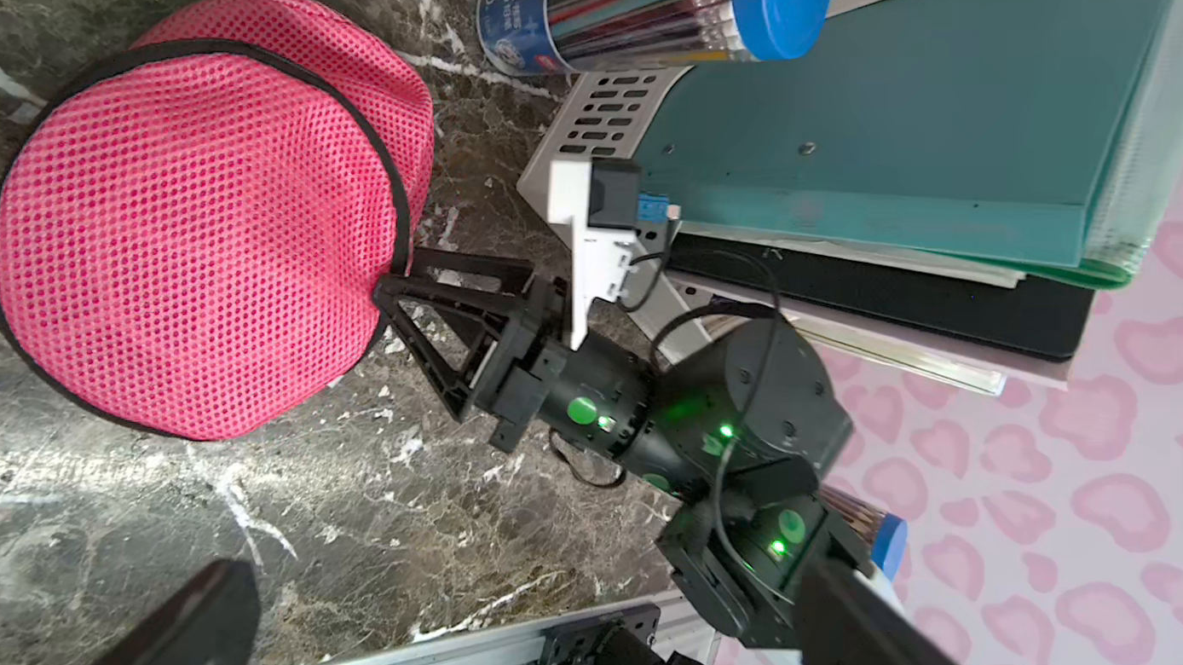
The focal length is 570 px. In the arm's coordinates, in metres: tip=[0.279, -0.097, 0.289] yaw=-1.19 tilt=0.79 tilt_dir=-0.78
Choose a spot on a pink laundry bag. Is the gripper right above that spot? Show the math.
Pink laundry bag: pixel (202, 218)
Spot straight below the gripper: (185, 321)
Gap right in the image ≈ 0.009 m
Gap up in the image ≈ 0.043 m
Image right, in the arm's axes = (cos(yaw), sin(yaw)) = (cos(-1.19), sin(-1.19)) = (0.372, -0.928)
Image up, in the arm's axes = (-sin(yaw), cos(yaw)) = (0.928, 0.372)
Move = gap right × image right + gap up × image up = 0.009 × (0.372, -0.928) + 0.043 × (0.928, 0.372) = (0.043, 0.008) m
New position = tip + move = (0.279, -0.097) + (0.043, 0.008) = (0.322, -0.089) m
Length of the move = √(0.043² + 0.008²) = 0.044 m
Lined up (within 0.02 m)? 0.044 ≥ 0.02, so no
